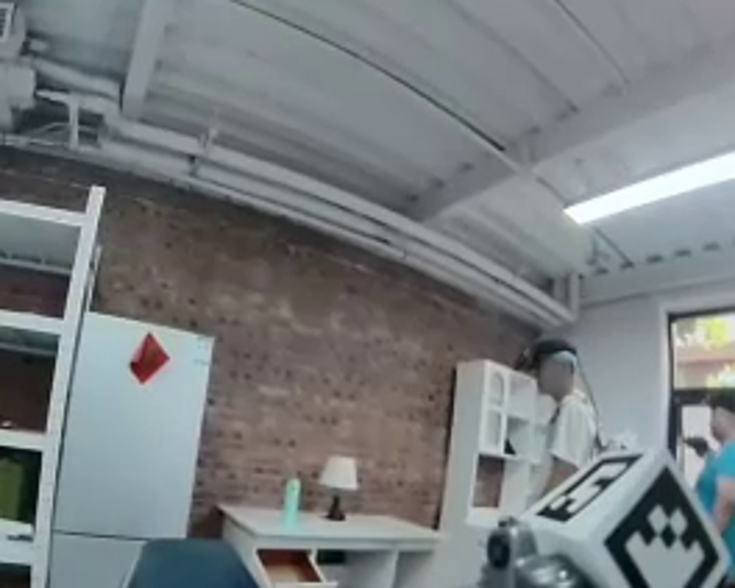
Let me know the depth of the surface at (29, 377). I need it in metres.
1.545 metres

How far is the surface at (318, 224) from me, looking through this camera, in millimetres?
2682 millimetres

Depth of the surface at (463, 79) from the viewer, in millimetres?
2164 millimetres

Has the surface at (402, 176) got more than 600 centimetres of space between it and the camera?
no

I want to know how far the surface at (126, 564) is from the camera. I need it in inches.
44.4 inches

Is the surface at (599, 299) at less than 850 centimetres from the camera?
yes

